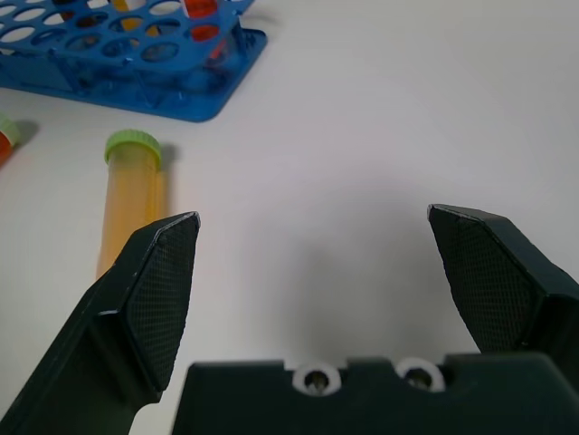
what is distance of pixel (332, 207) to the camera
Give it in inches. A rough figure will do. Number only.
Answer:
8
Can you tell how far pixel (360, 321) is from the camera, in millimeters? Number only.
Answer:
164
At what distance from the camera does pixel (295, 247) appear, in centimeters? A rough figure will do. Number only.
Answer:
19
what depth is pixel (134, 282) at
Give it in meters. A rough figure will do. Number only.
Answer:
0.06
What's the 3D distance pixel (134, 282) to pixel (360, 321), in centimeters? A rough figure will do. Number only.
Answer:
12
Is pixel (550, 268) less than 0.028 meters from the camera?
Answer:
no
